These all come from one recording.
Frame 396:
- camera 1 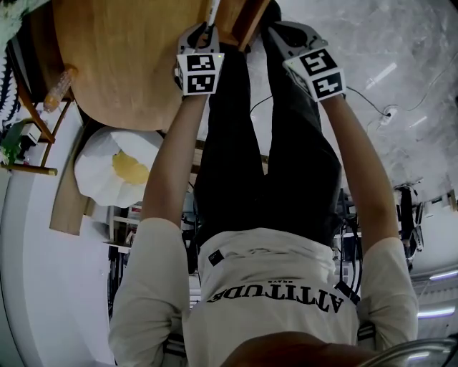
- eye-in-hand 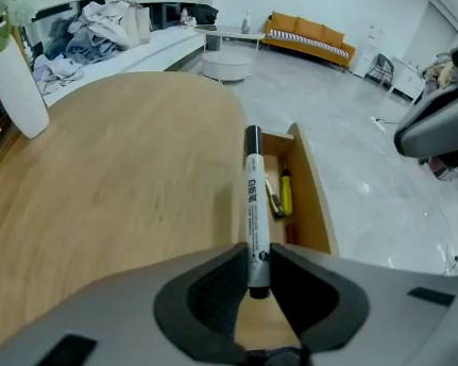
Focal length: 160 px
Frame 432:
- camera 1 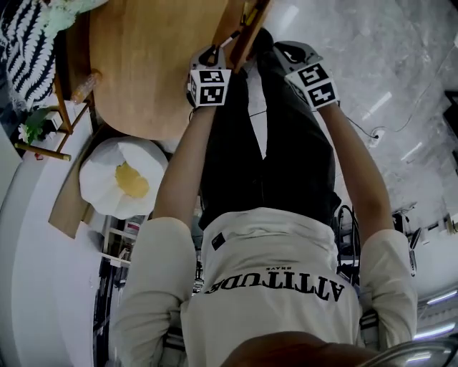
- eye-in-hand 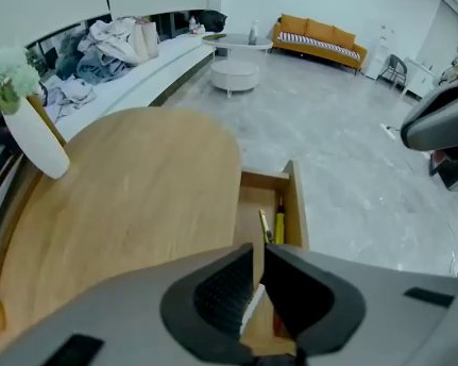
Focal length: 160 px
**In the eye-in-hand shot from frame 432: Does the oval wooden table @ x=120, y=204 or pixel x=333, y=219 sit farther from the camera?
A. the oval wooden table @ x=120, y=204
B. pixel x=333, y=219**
B

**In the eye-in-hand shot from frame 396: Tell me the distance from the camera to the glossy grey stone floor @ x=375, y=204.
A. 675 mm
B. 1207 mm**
A

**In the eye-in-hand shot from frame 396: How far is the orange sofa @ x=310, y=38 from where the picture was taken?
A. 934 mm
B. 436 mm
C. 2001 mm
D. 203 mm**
C

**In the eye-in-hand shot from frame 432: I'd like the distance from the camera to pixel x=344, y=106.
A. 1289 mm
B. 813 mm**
A

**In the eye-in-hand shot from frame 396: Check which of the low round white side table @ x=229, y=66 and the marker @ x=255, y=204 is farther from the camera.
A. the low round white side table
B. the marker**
A

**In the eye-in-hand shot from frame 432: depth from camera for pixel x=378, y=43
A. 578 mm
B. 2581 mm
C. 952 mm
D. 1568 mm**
D

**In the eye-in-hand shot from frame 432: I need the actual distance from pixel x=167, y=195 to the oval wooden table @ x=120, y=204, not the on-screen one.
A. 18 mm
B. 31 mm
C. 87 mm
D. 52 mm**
C

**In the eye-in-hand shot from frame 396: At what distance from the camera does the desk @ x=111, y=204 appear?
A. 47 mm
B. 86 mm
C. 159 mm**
C

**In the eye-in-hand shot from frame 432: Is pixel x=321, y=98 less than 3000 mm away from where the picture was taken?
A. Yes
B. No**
A

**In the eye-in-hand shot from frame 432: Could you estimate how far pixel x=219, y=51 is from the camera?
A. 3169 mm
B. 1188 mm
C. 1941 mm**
C

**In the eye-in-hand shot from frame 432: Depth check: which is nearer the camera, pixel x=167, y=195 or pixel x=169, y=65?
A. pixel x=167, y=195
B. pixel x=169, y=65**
A

